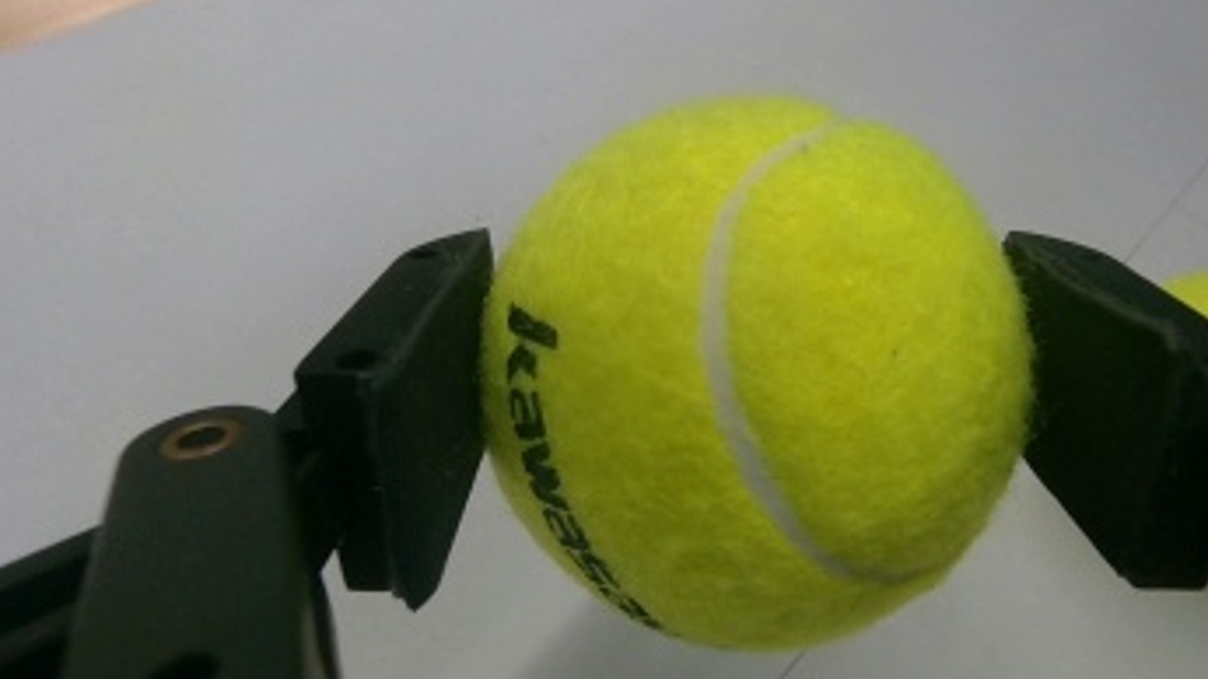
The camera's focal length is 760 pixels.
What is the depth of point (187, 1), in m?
0.26
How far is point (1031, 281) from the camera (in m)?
0.10
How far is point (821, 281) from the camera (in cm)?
7.6
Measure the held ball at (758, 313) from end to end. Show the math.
True span ≈ 6.5 cm
Opposite edges: (758, 96), (758, 649)
Span in the image = 649 - 96 = 553 px
